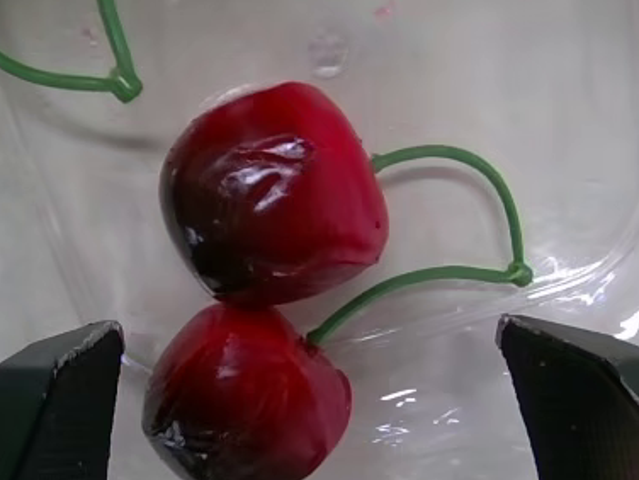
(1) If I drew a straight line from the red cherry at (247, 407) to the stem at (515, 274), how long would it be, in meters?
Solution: 0.056m
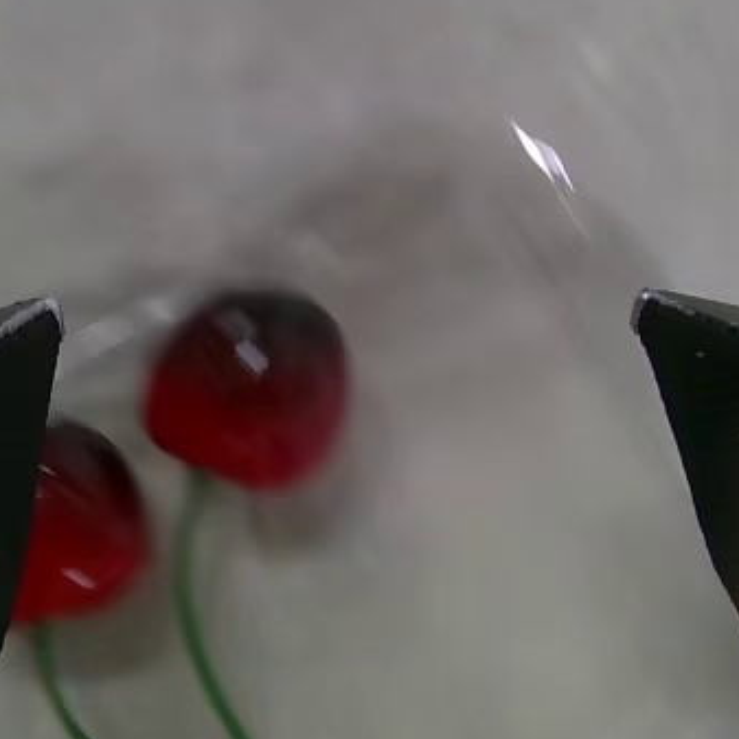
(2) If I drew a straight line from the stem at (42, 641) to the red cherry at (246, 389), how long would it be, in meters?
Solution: 0.053m
